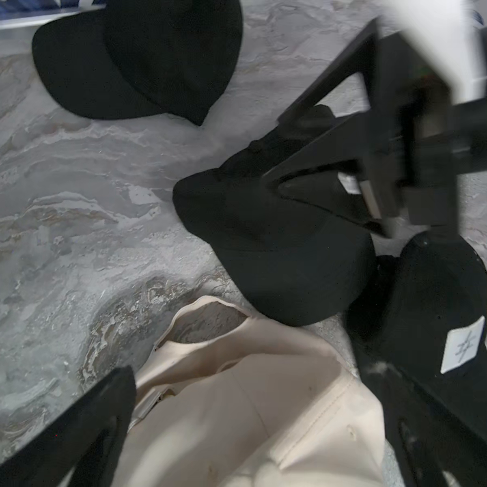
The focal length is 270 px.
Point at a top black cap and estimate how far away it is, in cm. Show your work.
Location: (139, 58)
Opposite edges: (35, 62), (236, 62)
Apparent span = 236 - 35 = 201 px
Physical span ≈ 22.6 cm
Distance = focal length * physical span / apparent span = 270 * 22.6 / 201 = 30.4 cm
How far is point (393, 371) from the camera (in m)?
0.095
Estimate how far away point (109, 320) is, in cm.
26.0
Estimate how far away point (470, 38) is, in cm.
10.6
